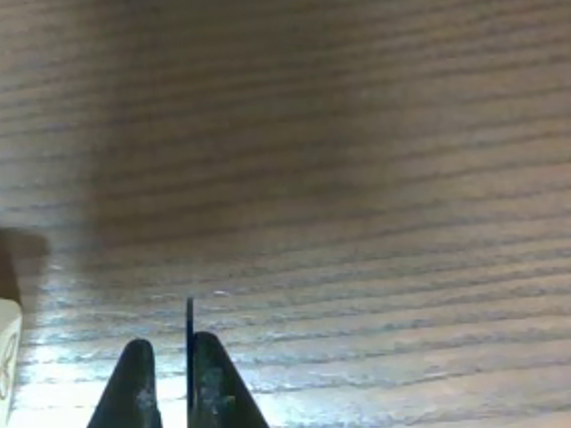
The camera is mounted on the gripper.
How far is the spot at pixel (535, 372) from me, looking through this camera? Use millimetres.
155 mm
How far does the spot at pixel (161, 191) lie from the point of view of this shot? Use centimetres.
14.0 cm
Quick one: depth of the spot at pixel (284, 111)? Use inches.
5.6 in
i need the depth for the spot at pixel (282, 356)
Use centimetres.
14.6 cm
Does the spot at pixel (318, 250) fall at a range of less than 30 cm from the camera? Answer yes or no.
Yes
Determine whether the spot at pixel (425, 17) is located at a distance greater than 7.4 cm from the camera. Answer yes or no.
Yes
